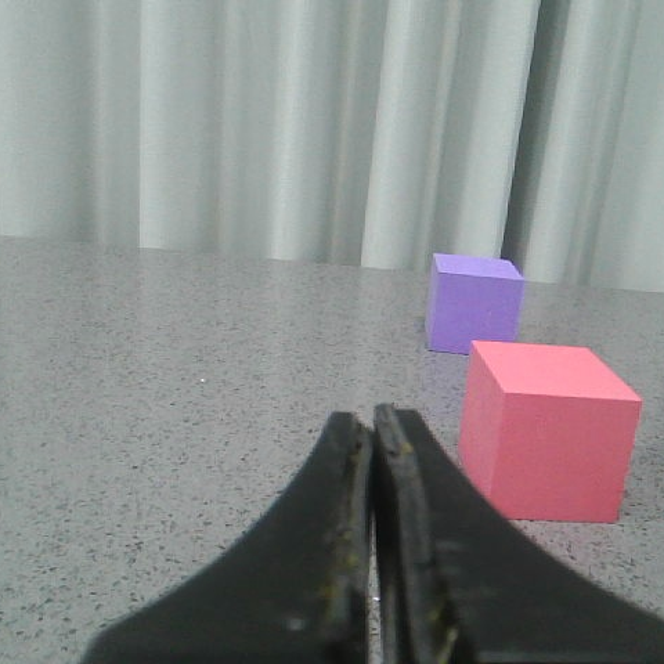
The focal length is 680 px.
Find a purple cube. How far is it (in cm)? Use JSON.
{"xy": [475, 302], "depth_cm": 47.8}
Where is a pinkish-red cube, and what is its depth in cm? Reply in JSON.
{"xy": [545, 430], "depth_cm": 28.7}
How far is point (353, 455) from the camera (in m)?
0.101
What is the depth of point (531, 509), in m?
0.299
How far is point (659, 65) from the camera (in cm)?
68.9
